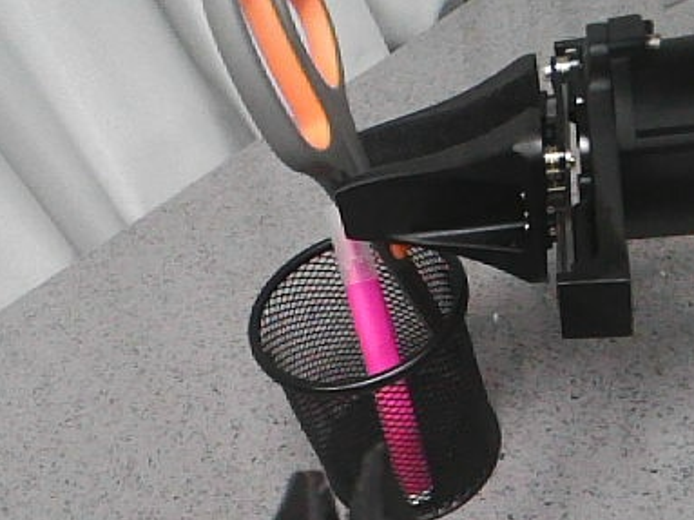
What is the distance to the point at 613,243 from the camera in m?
0.24

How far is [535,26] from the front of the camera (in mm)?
662

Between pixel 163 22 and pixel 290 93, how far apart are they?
0.36 m

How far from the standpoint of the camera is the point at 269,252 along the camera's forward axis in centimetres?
54.6

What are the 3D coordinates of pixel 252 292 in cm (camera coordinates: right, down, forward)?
(-5.5, 1.9, 52.2)

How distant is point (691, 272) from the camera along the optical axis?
1.435 ft

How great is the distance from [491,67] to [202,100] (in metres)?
0.20

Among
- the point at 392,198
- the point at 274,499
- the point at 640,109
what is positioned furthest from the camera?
the point at 274,499

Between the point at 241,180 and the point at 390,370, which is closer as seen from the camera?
the point at 390,370

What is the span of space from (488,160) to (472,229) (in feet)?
0.08

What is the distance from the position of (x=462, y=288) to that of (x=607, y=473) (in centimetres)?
10.5

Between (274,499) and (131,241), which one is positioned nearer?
(274,499)

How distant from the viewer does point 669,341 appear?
0.41m

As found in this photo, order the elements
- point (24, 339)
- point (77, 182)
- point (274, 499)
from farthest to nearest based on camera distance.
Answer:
point (77, 182) → point (24, 339) → point (274, 499)

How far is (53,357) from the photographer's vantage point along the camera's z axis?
1.729 feet

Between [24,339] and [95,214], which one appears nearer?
[24,339]

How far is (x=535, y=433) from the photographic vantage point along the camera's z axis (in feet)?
1.29

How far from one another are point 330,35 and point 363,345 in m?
0.11

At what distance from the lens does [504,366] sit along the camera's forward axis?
42.7 cm

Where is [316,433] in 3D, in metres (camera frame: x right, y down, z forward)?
(-0.012, 0.068, 0.349)

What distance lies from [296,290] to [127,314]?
19.9 centimetres

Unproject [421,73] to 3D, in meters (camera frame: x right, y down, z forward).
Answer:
(0.054, -0.137, 0.659)

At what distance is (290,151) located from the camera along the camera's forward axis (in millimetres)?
248
